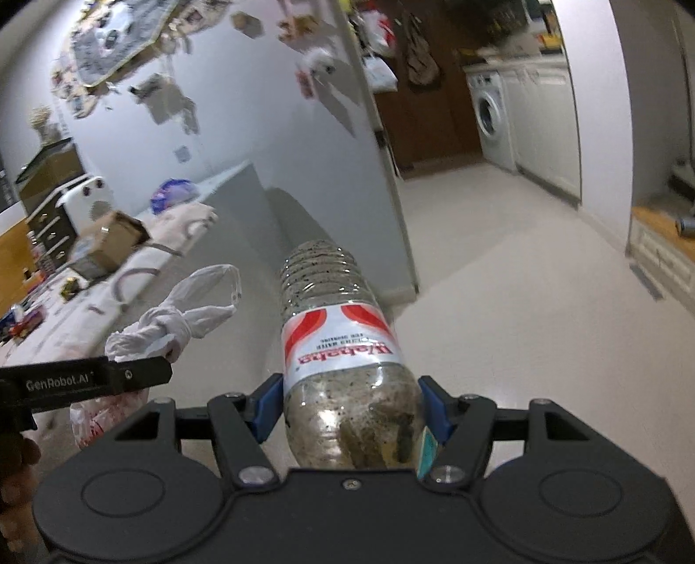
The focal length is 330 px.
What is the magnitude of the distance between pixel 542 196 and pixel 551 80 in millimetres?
813

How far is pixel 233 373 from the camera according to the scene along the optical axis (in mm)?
566

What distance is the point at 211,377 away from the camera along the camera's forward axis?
0.497 meters

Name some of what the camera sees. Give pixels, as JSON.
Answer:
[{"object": "dirty water bottle", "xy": [343, 369]}]

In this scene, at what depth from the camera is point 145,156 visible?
1.039 meters

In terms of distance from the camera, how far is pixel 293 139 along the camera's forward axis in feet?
3.414

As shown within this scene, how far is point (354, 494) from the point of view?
0.050 m

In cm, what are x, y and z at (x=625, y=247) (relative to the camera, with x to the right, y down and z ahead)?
(130.5, -18.9, 112.0)

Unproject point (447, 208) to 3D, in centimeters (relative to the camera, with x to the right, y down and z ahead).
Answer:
(66.4, -49.3, 207.7)

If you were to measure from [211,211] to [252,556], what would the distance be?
0.637 meters

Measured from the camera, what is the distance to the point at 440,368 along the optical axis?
103.9cm

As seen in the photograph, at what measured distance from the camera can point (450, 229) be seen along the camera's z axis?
1.825m

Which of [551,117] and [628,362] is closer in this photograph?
[628,362]

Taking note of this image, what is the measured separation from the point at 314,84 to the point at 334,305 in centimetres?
104.2

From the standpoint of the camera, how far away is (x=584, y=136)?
1.219 meters

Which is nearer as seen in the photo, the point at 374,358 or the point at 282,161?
the point at 374,358

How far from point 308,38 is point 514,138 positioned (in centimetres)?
187.3

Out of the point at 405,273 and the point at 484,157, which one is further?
the point at 484,157
